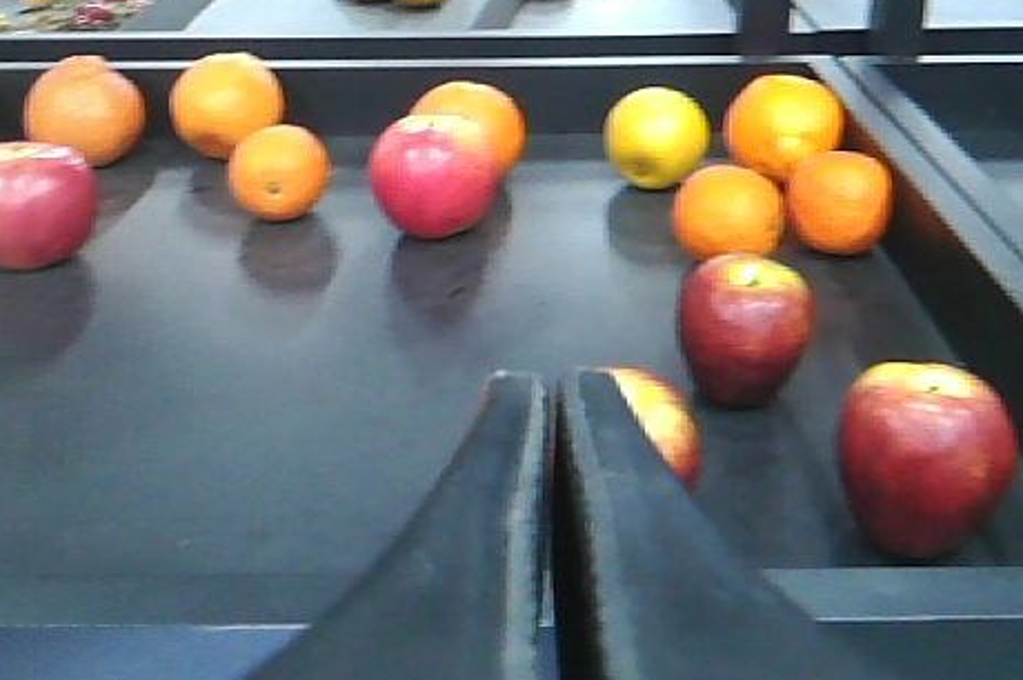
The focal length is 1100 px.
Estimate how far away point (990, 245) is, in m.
0.648
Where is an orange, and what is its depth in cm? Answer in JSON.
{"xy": [83, 105], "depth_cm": 95.5}
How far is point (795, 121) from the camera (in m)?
0.826
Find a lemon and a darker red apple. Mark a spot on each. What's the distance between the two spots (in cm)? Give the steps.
Lemon: pixel (654, 127), depth ~ 84.1 cm
Darker red apple: pixel (23, 198), depth ~ 75.4 cm
Gap across the image ~ 44.2 cm
Depth gap = 84.1 - 75.4 = 8.7 cm
Total distance = sqrt(gap across the image**2 + depth gap**2) = sqrt(44.2**2 + 8.7**2) = 45.0 cm
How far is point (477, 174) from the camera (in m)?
0.765
